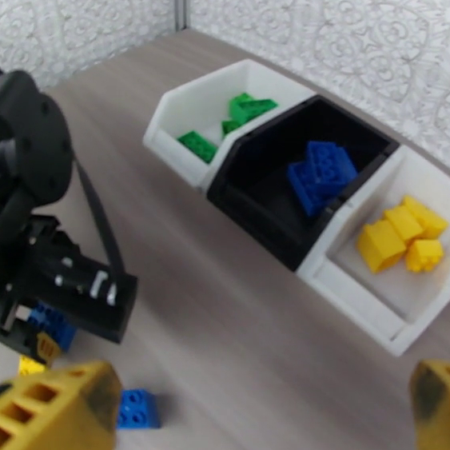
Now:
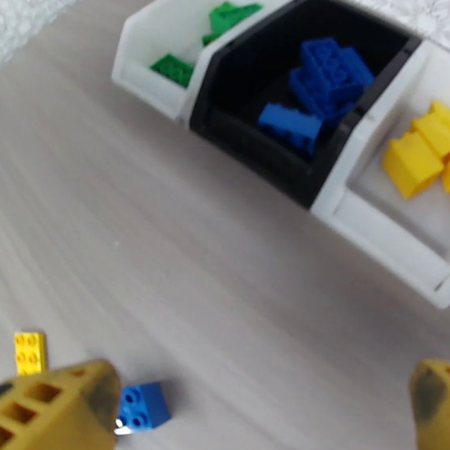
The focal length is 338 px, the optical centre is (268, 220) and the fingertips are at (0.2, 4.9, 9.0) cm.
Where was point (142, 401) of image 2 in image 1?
[144, 402]
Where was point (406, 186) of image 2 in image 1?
[374, 261]
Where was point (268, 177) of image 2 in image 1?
[265, 243]
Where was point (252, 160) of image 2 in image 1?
[254, 229]
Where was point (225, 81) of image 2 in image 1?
[240, 164]
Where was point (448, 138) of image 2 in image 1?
[413, 225]
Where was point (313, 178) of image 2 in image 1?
[301, 248]
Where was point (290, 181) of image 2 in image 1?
[282, 248]
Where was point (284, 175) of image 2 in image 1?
[279, 243]
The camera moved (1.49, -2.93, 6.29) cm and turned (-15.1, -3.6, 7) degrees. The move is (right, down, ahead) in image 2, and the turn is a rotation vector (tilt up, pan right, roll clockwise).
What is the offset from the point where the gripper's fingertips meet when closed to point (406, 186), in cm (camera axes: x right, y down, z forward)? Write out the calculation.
In image 1: (374, 261)
Lens distortion: too large to triangulate
Depth by eye ≈ 25.0 cm
Right of the camera ≈ 11.0 cm
Down from the camera ≈ -2.7 cm
From the fingertips = (right, down, depth) - fingertips = (11.0, -2.7, 25.0) - (0.2, 4.9, 9.0) = (10.8, -7.6, 16.0) cm
Would the fingertips close on that exact spot? no
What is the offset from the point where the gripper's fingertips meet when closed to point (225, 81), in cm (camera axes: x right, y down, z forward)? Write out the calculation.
In image 1: (240, 164)
Lens distortion: too large to triangulate
Depth by eye ≈ 25.3 cm
Right of the camera ≈ -3.5 cm
Down from the camera ≈ -11.2 cm
From the fingertips = (right, down, depth) - fingertips = (-3.5, -11.2, 25.3) - (0.2, 4.9, 9.0) = (-3.7, -16.1, 16.3) cm
Would the fingertips close on that exact spot? no
